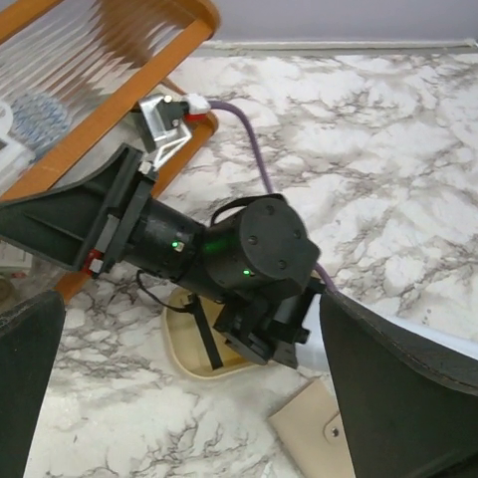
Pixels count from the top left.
Distance, please: fingertips to the tan card holder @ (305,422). Answer in a sentence.

The separation between the fingertips and the tan card holder measures 14.5 inches.

